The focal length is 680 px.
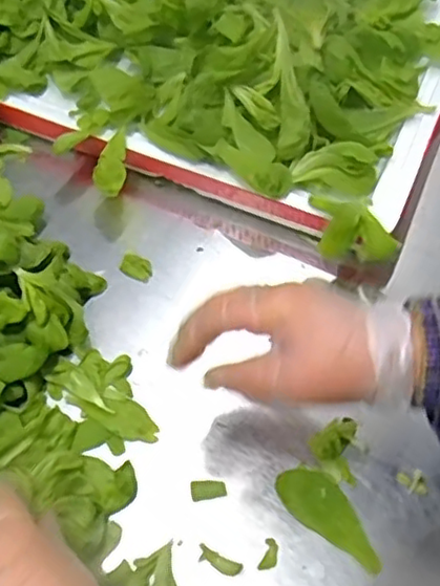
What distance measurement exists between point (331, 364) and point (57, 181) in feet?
1.23

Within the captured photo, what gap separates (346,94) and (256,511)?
0.34 metres

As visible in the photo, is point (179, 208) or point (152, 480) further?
point (179, 208)

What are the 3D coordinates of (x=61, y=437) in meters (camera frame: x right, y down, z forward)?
(-0.113, 0.103, 0.496)

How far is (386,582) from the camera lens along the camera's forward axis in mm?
457

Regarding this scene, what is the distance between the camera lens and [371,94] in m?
0.58

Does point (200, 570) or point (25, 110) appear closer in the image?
point (200, 570)

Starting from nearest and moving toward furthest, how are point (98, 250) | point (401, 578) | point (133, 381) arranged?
1. point (401, 578)
2. point (133, 381)
3. point (98, 250)

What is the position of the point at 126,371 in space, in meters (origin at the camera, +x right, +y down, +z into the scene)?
(-0.073, 0.061, 0.535)

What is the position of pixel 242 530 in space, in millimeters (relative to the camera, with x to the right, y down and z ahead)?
(15, 160, 476)

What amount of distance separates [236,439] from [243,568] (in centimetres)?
8.5

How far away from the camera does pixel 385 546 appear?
469mm

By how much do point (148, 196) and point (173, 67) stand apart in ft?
0.40

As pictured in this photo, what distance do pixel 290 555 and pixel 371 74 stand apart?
0.39 m

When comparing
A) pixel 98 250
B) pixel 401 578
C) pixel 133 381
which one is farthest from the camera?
pixel 98 250

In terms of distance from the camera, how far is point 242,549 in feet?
1.54

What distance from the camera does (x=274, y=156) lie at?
1.827ft

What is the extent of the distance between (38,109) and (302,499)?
40.7cm

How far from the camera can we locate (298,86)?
0.56 meters

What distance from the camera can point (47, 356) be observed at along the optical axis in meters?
0.52

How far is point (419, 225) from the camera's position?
59.2cm

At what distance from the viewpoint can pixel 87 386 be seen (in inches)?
20.41

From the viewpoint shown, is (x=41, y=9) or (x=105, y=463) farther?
(x=41, y=9)
